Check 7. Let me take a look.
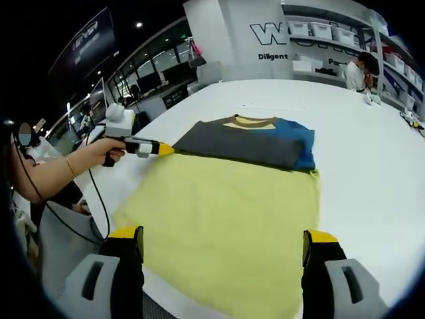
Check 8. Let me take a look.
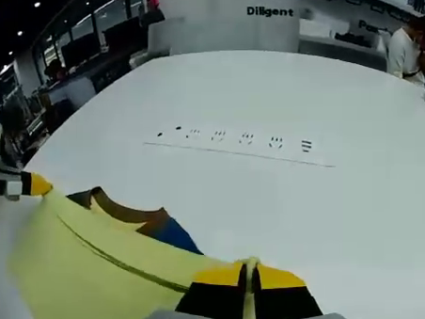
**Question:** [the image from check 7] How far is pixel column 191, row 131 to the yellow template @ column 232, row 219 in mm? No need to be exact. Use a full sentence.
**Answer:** Pixel column 191, row 131 and the yellow template @ column 232, row 219 are 302 mm apart.

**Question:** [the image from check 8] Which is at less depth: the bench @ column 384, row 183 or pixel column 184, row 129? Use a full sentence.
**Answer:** From the camera's viewpoint, the closer of the bench @ column 384, row 183 and pixel column 184, row 129 is the bench @ column 384, row 183.

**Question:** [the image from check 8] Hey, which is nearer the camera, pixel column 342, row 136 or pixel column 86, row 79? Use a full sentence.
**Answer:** Between pixel column 86, row 79 and pixel column 342, row 136, the nearer to the camera turns out to be pixel column 342, row 136.

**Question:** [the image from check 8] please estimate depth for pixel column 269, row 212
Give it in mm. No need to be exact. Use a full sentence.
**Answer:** The scene depth at pixel column 269, row 212 is 185 mm.

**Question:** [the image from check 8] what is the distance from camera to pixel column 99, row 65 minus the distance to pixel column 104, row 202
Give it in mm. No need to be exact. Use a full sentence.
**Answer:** Taking pixel column 104, row 202 as the reference, pixel column 99, row 65 is farther away by 1411 mm.

